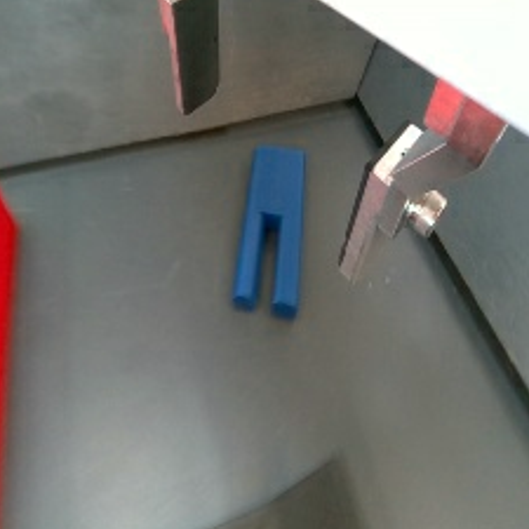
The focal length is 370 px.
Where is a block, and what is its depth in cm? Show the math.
Location: (276, 191)
Edges: (243, 229), (301, 233)
Size in the image = √((301 - 243)² + (233 - 229)²) = 58 px
Actual size ≈ 3.8 cm
Depth = focal length × actual size / size in the image = 370 × 3.8 / 58 = 24.2 cm
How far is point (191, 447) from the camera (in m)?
0.190
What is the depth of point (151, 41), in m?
0.276
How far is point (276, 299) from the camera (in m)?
0.216
